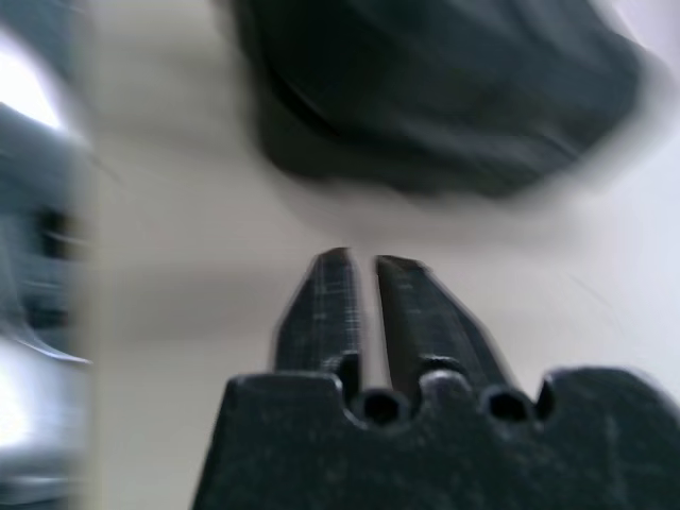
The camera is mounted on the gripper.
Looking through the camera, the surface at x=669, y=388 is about 158 millimetres away.
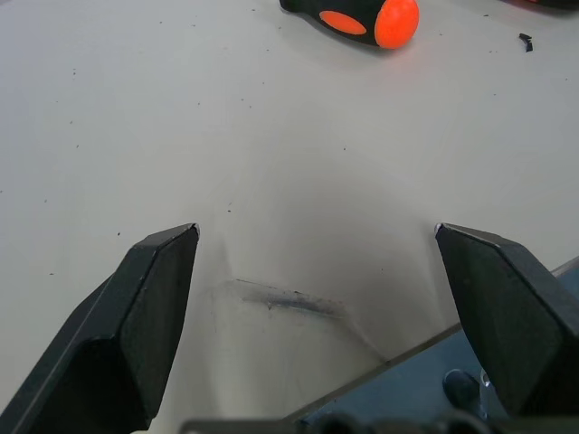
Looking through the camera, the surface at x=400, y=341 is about 98 millimetres away.
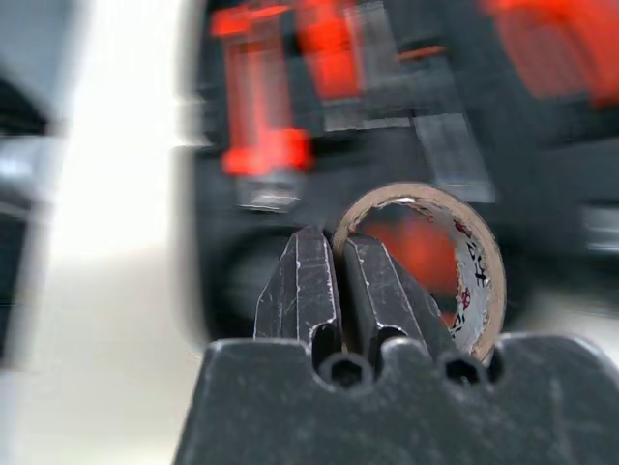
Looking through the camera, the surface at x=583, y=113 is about 162 millimetres away.
